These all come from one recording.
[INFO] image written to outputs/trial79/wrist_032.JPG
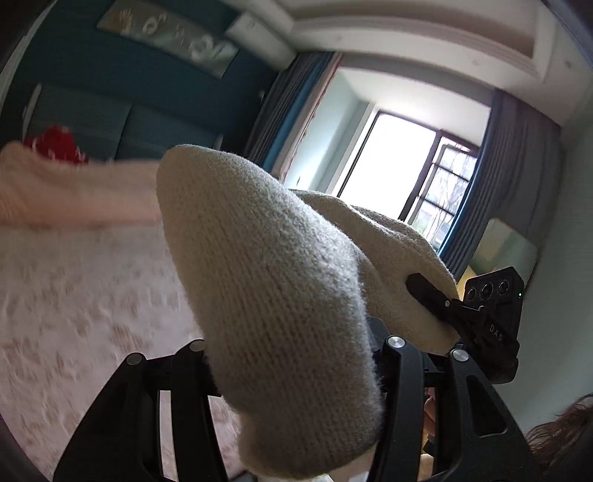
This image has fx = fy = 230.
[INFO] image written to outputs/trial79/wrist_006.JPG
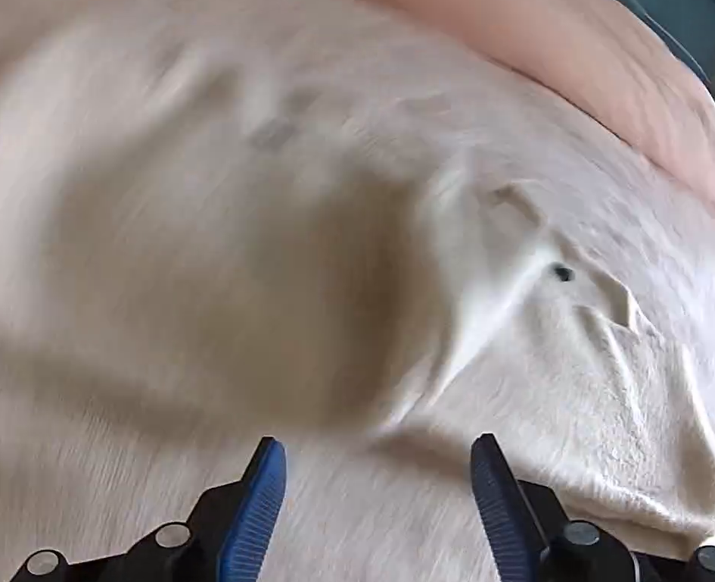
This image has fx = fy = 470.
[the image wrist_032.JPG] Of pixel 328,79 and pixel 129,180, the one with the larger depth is pixel 328,79.
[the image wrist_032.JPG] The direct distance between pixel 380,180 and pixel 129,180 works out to two hundred fifty-six centimetres.
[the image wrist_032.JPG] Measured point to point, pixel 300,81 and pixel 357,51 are sixty-nine centimetres apart.
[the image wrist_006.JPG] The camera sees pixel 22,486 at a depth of eleven centimetres.
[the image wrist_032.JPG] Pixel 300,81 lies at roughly one hundred ninety-six centimetres from the camera.
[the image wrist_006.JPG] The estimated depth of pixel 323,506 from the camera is fifteen centimetres.
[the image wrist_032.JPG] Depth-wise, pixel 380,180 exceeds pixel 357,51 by ninety-four centimetres.
